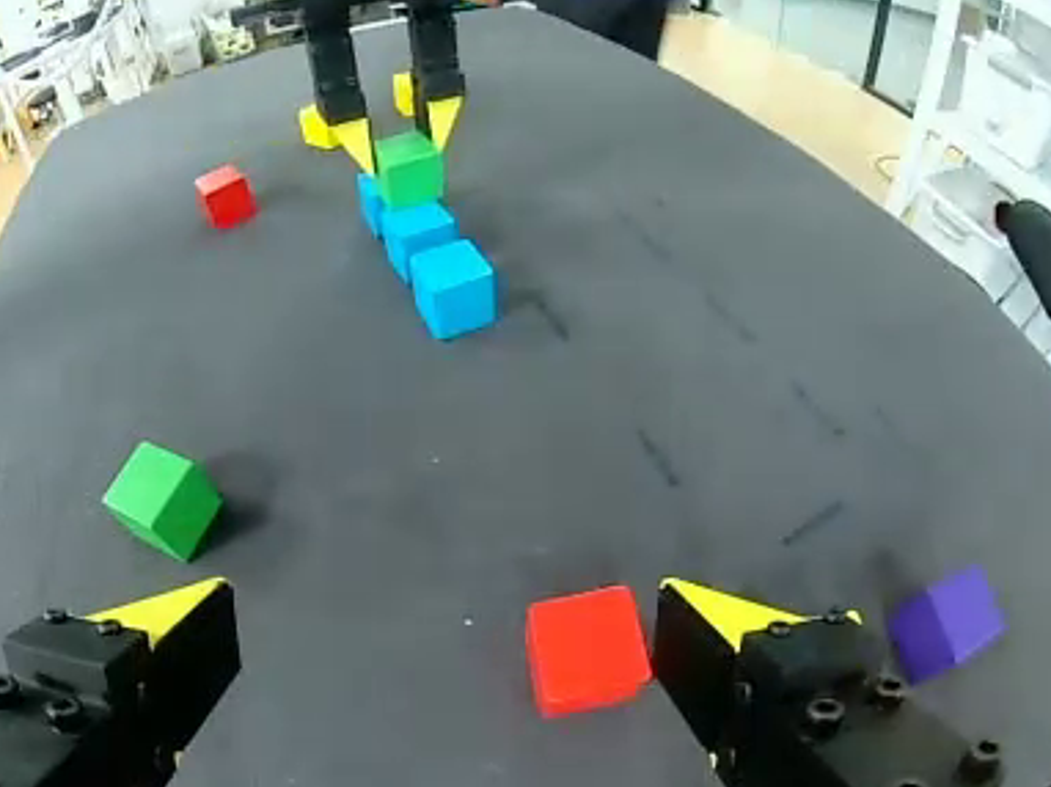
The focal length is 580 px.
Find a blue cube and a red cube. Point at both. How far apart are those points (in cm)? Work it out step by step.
Blue cube: pixel (452, 279), depth ≈ 25.2 cm
Red cube: pixel (587, 639), depth ≈ 14.7 cm
Gap across the image ≈ 12.3 cm
Depth gap = 25.2 - 14.7 = 10.5 cm
Distance = sqrt(gap across the image^2 + depth gap^2) = sqrt(12.3^2 + 10.5^2) = 16.2 cm
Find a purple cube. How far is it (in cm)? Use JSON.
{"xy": [934, 645], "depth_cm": 13.5}
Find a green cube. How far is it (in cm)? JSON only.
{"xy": [163, 499], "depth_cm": 18.5}
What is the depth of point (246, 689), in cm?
16.7
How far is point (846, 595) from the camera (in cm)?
17.2
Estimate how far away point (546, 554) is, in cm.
19.7
